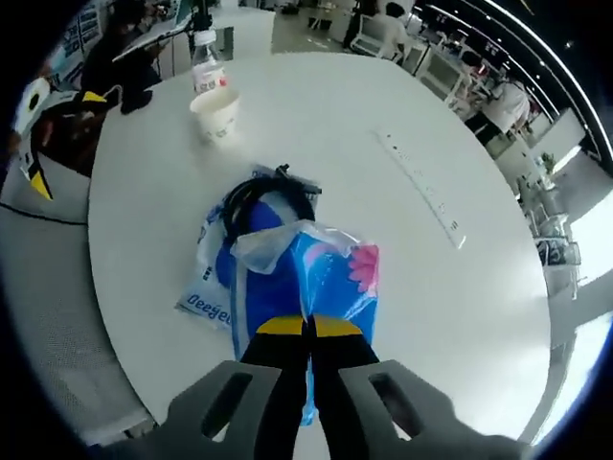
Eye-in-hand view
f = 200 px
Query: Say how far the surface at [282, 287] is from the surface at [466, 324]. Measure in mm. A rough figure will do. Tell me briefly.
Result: Somewhere around 357 millimeters.
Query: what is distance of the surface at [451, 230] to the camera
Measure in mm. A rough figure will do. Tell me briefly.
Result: Depth: 318 millimeters.
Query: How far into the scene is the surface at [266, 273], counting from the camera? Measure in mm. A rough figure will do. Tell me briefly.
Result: 124 millimeters.
